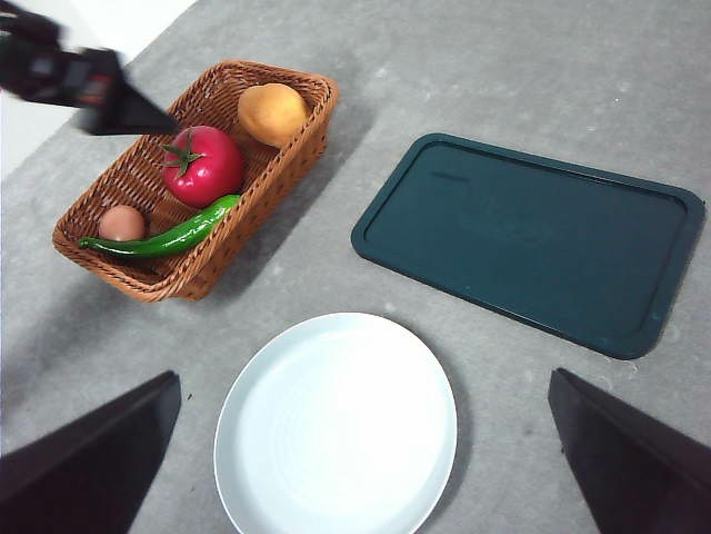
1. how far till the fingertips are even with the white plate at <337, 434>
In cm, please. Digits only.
20.3
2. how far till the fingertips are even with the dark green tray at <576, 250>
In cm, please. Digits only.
28.6
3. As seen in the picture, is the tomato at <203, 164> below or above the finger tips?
above
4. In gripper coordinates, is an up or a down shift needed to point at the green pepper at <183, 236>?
down
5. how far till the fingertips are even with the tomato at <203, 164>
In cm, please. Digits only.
39.4
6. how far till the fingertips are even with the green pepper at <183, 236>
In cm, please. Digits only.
36.3
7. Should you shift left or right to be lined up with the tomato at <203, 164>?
left
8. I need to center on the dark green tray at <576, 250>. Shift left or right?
right
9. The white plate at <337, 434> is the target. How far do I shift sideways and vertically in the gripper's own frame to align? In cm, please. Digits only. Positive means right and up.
[-2.1, -18.4]
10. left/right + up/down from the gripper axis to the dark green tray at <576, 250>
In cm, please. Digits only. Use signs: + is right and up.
[17.4, -6.7]
